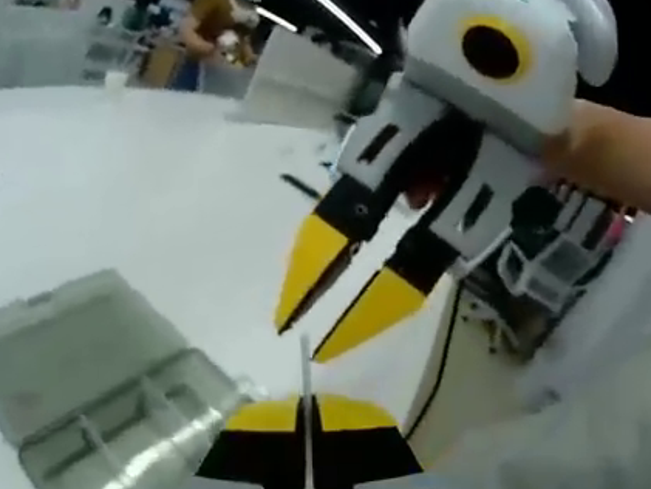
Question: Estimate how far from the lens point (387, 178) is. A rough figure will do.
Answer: Maybe 14cm.

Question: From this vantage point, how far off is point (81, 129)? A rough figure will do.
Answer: I'd estimate 52cm.

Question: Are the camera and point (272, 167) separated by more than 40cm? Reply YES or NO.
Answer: YES

